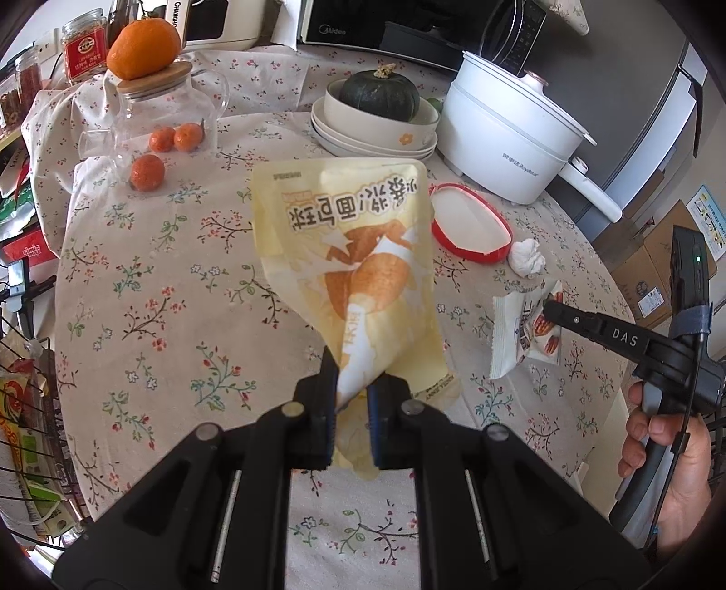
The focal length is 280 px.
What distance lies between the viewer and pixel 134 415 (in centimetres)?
13.4

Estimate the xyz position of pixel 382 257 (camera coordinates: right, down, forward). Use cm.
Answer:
(1.1, -1.0, 9.8)

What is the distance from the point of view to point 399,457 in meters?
0.065

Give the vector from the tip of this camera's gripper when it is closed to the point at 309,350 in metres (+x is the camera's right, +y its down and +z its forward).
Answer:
(-0.030, 0.012, 0.064)

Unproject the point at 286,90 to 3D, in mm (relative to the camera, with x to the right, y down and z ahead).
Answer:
(-103, -311, 360)

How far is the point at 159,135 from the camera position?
251mm

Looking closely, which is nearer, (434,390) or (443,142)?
(434,390)

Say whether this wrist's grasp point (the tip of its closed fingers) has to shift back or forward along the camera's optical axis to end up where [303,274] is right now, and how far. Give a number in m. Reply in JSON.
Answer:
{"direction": "back", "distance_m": 0.035}

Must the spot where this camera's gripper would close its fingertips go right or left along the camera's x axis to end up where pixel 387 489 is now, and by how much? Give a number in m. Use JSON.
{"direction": "right", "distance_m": 0.025}

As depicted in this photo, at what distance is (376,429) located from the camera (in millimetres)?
72

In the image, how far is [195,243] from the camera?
0.217 metres

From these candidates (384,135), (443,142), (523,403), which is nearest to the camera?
(523,403)

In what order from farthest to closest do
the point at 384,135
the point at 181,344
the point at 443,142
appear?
1. the point at 443,142
2. the point at 384,135
3. the point at 181,344

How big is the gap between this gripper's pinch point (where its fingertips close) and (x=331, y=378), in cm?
4.1

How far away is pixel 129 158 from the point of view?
0.819ft

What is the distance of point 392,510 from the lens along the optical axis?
14.2 centimetres

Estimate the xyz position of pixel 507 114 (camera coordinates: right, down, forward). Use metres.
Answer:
(0.197, -0.216, 0.264)

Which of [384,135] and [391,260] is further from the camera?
[384,135]

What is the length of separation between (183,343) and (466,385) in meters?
0.221

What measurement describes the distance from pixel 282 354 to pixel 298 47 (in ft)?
1.420

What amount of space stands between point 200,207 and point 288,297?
8.09 inches

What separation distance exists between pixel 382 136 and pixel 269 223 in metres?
0.243

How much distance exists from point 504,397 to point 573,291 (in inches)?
9.11

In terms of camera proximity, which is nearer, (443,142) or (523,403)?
(523,403)

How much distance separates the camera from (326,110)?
0.291m

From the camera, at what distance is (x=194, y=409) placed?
0.495 ft

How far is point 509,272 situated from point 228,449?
32.0 cm
